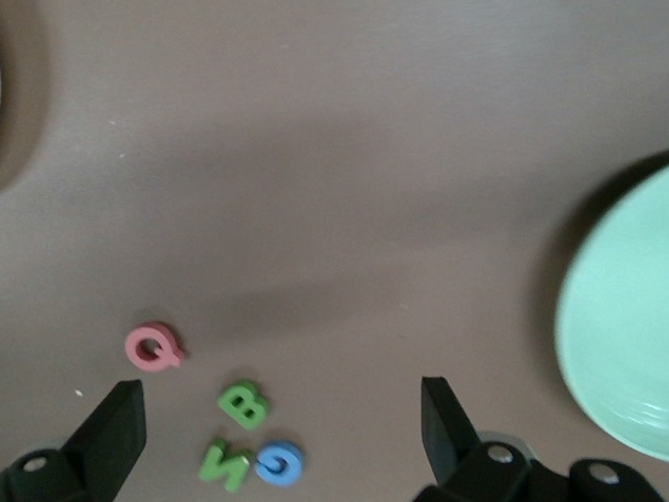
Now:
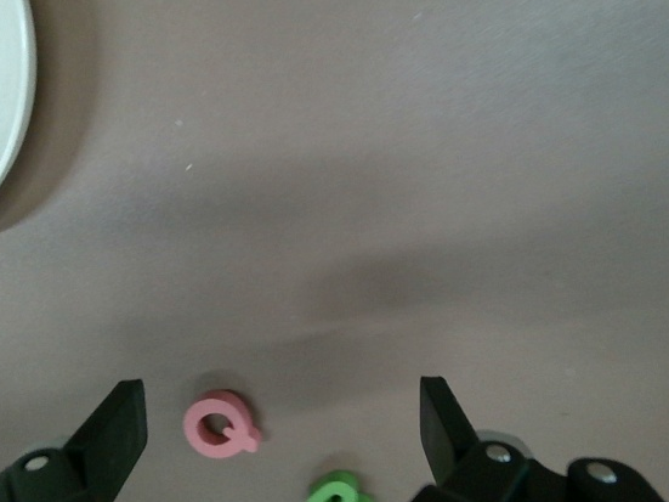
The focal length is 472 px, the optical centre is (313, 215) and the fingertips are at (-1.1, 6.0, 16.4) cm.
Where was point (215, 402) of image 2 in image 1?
[149, 330]
